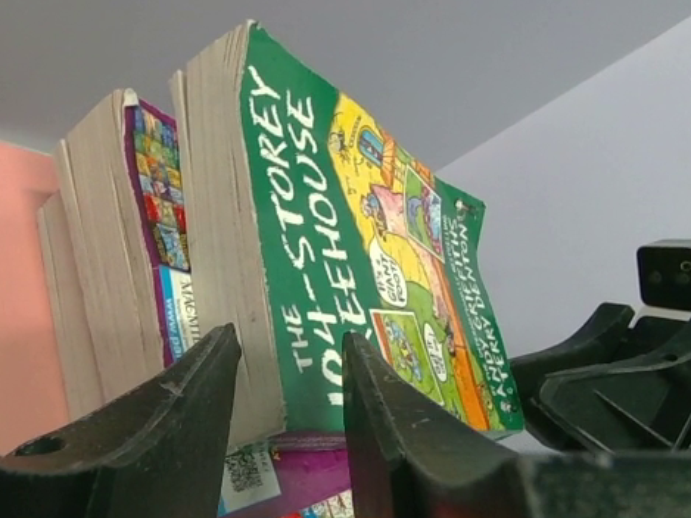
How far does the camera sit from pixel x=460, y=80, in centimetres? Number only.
70.5

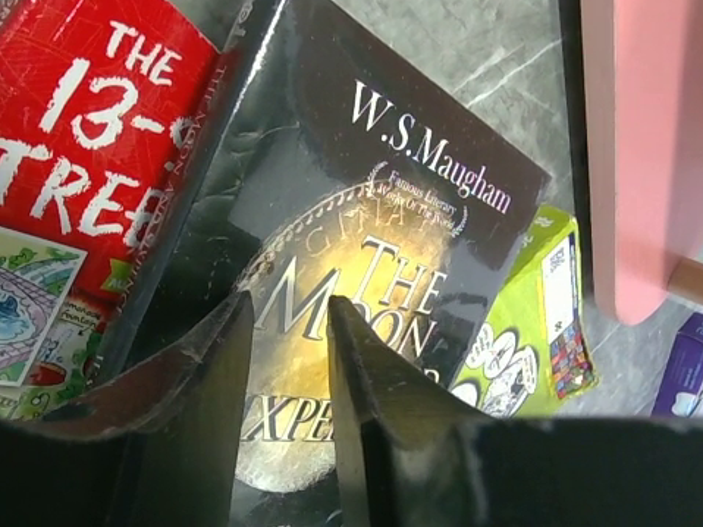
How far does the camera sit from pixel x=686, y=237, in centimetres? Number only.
44.3

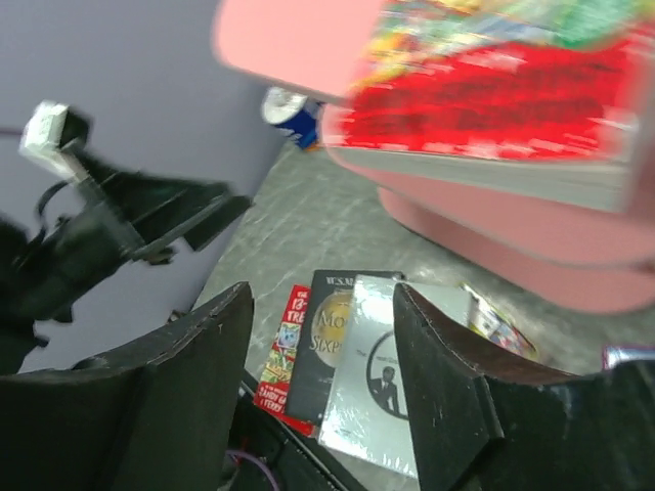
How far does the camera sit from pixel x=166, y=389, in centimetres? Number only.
7.5

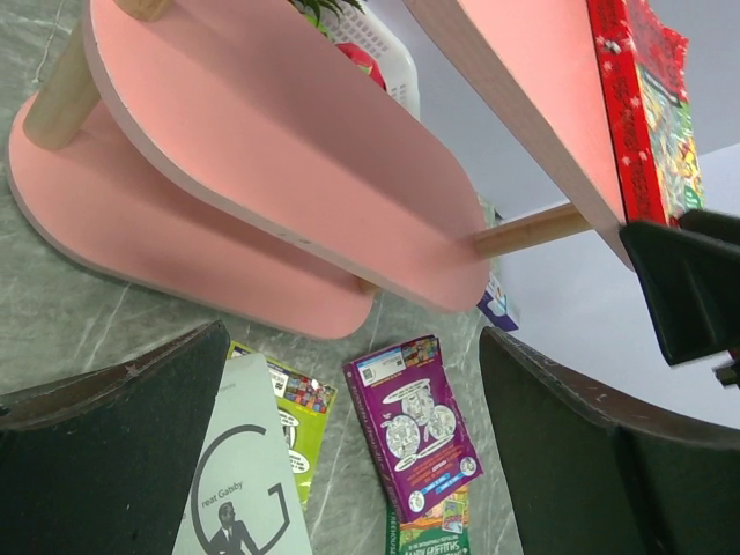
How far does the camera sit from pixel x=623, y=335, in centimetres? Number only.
81.2

